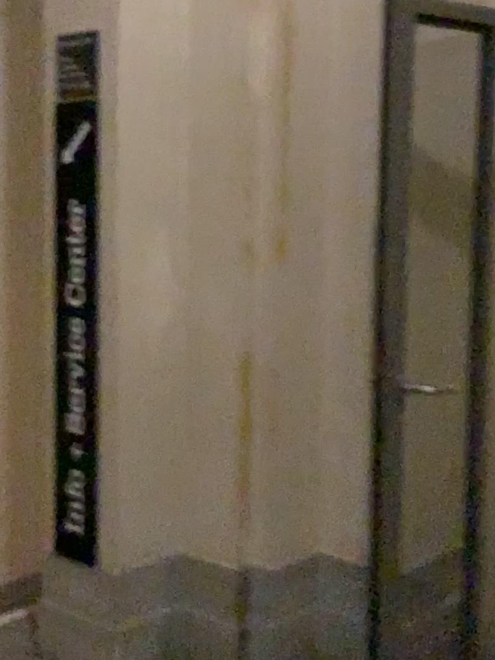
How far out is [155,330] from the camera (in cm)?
330

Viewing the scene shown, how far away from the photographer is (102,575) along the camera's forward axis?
10.9ft

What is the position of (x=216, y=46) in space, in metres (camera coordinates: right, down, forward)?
(-0.10, -0.90, 3.18)

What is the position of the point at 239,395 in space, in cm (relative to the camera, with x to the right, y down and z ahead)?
(-3, 21, 327)

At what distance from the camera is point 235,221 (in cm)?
322

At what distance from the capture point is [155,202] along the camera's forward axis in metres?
3.25

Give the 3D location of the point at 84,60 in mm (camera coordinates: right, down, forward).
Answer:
(-512, -845, 3129)

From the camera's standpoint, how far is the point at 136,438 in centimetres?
332

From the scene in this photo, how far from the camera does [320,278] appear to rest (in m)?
3.30

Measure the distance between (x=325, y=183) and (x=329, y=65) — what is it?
0.37 m

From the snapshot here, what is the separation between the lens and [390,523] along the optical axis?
2981mm

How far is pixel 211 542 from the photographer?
3395mm

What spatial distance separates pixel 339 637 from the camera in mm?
3466
